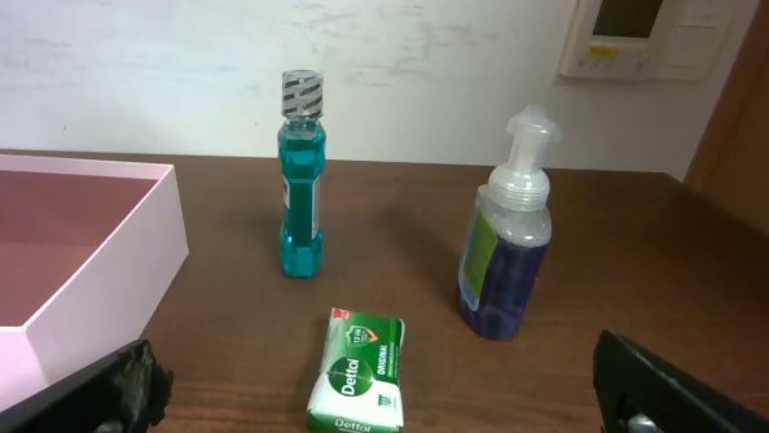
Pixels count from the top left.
1. To center the green soap pack at column 355, row 405 on the gripper's axis, what sideways and vertical motion is required? In cm, please. Return JSON. Count right and up as positive.
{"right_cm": -0.3, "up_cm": -13.3}
2. side-to-side offset of the bottle at column 510, row 228 from fingertips
In cm, please. Return JSON. Use signs: + is right.
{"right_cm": 10.6}
